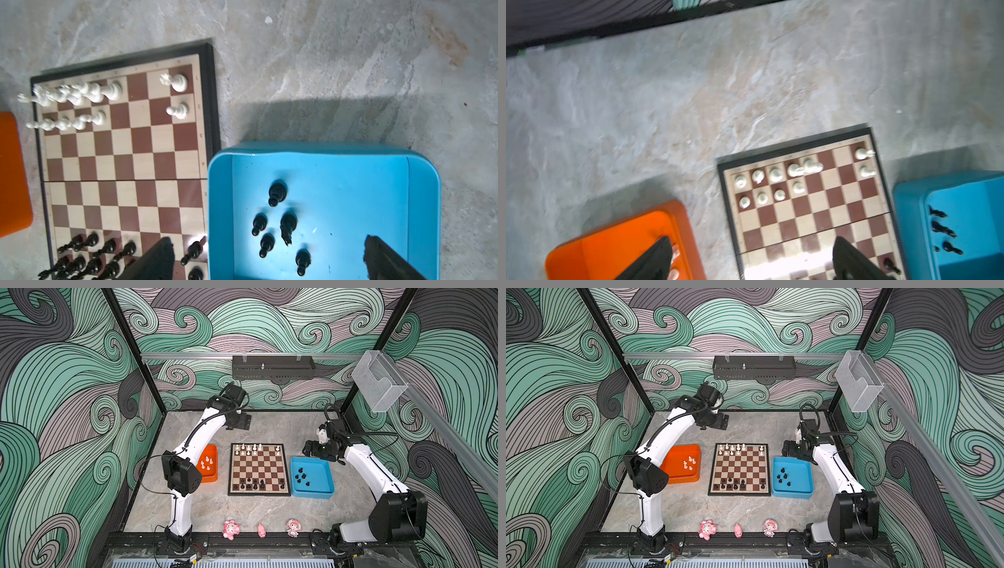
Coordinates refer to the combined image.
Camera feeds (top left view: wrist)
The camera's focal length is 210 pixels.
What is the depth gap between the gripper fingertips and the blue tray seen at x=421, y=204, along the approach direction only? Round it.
around 7 cm
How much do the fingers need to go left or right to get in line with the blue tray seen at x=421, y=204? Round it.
13 cm right
